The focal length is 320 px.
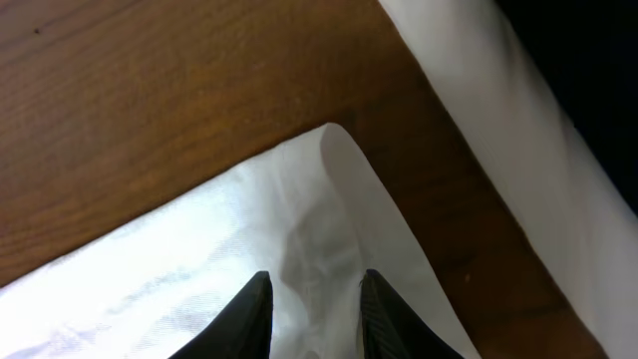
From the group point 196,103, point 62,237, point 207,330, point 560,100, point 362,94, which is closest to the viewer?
point 207,330

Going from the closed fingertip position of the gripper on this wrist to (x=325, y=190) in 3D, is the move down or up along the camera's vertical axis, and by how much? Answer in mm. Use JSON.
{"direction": "up", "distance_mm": 31}

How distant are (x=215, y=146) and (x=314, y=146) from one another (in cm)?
3.9

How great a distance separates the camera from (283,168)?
10.9cm

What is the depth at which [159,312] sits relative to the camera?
12.5 cm

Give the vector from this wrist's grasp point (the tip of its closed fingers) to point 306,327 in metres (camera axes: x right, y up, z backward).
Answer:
(-0.003, -0.014, -0.010)

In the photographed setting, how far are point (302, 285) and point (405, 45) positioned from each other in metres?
0.08

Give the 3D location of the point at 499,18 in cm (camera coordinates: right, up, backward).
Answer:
(5.0, 4.3, -8.7)

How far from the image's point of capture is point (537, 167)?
84mm

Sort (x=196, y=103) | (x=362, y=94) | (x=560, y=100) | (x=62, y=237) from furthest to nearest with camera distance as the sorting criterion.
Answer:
(x=62, y=237) > (x=196, y=103) > (x=362, y=94) > (x=560, y=100)

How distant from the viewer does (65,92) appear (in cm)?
14.7

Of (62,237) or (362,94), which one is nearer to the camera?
(362,94)

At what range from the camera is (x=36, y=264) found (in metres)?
0.15

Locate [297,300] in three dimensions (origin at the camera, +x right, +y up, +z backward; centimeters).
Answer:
(-0.6, -4.0, -10.6)

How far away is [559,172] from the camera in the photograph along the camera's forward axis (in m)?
0.08

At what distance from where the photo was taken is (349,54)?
10.4cm

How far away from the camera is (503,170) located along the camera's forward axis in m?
0.09

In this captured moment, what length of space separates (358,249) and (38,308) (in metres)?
0.15

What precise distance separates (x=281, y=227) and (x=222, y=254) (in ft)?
0.09

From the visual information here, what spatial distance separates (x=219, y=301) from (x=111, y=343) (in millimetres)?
58

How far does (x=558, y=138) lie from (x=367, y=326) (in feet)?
0.23

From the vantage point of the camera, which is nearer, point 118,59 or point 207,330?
point 207,330

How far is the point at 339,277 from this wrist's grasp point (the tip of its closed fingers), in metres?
0.01

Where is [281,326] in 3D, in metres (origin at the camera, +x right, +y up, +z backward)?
(-0.011, -0.049, -0.107)

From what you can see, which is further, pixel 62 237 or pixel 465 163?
pixel 62 237

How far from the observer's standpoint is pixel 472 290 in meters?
0.09

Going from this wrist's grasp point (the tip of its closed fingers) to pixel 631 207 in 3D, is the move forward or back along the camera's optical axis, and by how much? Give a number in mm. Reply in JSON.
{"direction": "back", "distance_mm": 18}
